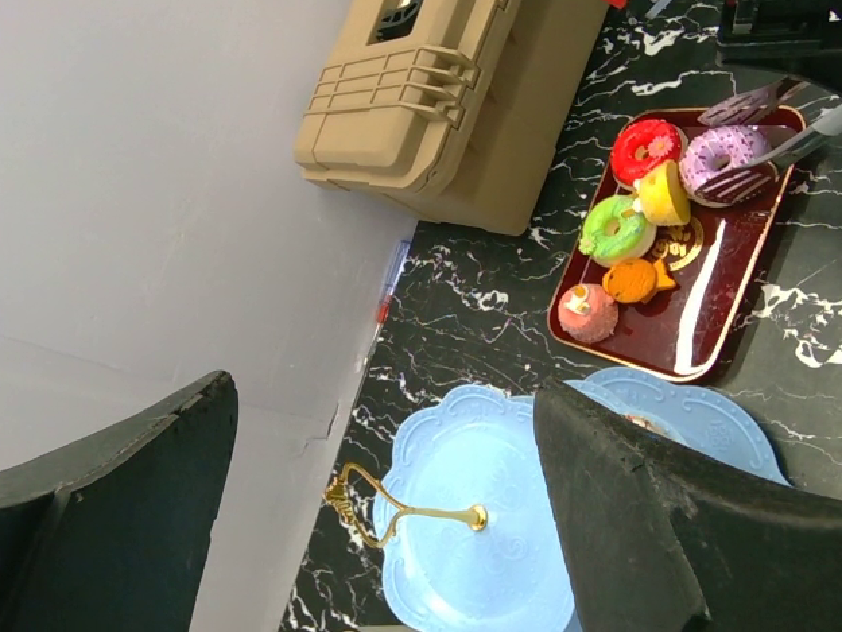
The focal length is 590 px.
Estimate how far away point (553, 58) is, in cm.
60.9
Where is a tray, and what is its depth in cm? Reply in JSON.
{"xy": [670, 334], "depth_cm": 49.8}
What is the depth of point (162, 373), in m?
0.682
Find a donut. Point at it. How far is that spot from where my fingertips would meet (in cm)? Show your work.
Where the fingertips would meet: at (383, 383), depth ≈ 14.9 cm
Donut: at (725, 147), depth ≈ 46.6 cm
Ahead = object depth - fingertip depth = 46.6 - 14.9 = 31.7 cm
Right of the fingertips ≈ 27.1 cm
Down from the fingertips ≈ -15.2 cm
Distance = √(ahead² + right² + down²) = √(31.7² + 27.1² + (-15.2)²) = 44.4 cm
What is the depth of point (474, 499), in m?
0.349
